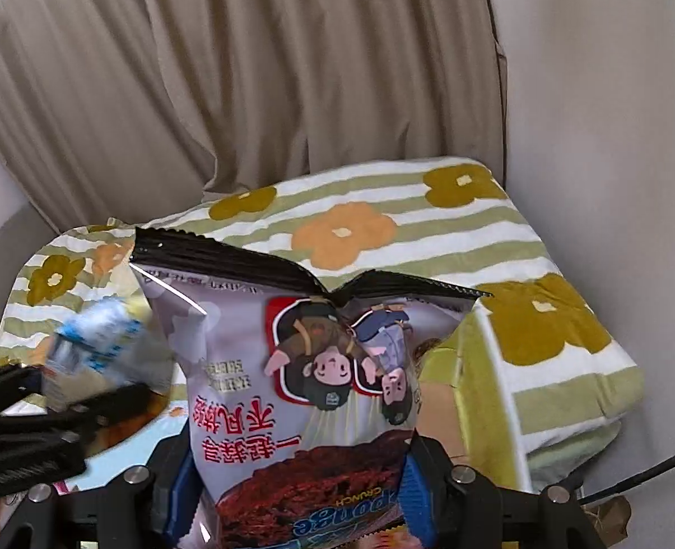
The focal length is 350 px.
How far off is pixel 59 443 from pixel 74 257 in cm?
148.6

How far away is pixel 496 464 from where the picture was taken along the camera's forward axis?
22.0cm

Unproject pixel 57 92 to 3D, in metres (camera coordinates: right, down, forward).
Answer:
(-1.169, -0.873, 0.980)

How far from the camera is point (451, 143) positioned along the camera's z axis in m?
1.258

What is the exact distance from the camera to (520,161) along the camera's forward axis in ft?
3.483

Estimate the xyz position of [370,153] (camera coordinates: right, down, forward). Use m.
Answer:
(0.139, -0.485, 1.324)

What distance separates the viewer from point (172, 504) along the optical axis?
0.193ft

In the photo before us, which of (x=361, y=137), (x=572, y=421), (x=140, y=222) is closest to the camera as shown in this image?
(x=572, y=421)

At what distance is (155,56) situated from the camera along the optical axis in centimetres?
98.3

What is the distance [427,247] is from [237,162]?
881 mm

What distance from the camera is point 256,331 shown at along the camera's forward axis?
80 millimetres

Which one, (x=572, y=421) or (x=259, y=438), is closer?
(x=259, y=438)

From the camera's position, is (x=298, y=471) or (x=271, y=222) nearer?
(x=298, y=471)

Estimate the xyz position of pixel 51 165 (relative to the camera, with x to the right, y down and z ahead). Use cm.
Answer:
(-130.6, -58.0, 115.0)

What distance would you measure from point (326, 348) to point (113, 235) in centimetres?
162.4

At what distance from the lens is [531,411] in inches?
17.27

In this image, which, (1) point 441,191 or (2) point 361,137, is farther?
(2) point 361,137

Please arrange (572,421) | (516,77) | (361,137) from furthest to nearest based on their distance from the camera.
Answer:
(361,137) → (516,77) → (572,421)

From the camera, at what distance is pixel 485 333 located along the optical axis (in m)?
0.265

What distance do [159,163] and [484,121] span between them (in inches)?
52.04

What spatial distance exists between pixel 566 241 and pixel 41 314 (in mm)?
1775

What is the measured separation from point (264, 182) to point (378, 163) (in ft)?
1.601

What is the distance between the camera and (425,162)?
116.3 cm
